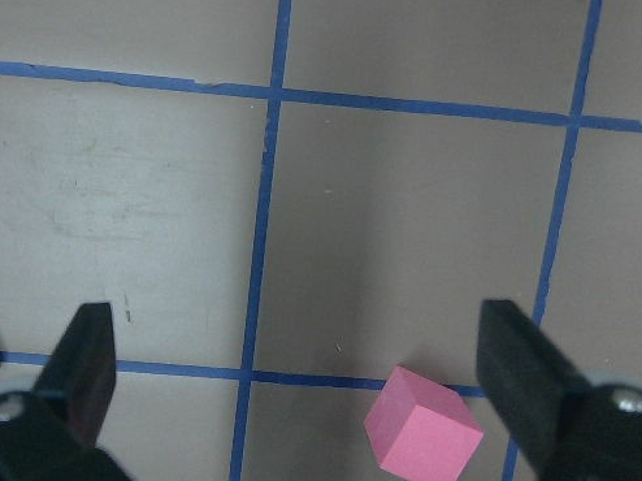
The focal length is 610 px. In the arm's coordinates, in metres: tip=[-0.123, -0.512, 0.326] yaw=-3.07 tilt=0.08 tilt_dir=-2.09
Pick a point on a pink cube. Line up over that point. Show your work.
Pink cube: pixel (424, 430)
Going straight down, the gripper lands at: (257, 159)
Gap right in the image ≈ 0.123 m
Gap up in the image ≈ -0.204 m
Image right, in the arm's axes = (cos(yaw), sin(yaw)) = (cos(-3.07), sin(-3.07)) = (-0.997, -0.072)
Image up, in the arm's axes = (-sin(yaw), cos(yaw)) = (0.072, -0.997)
Move = gap right * image right + gap up * image up = 0.123 * (-0.997, -0.072) + (-0.204) * (0.072, -0.997) = (-0.137, 0.195) m
New position = tip + move = (-0.123, -0.512) + (-0.137, 0.195) = (-0.260, -0.317) m
Length of the move = sqrt((-0.137)^2 + 0.195^2) = 0.238 m
Already lined up (within 0.02 m)? 0.238 >= 0.02, so no
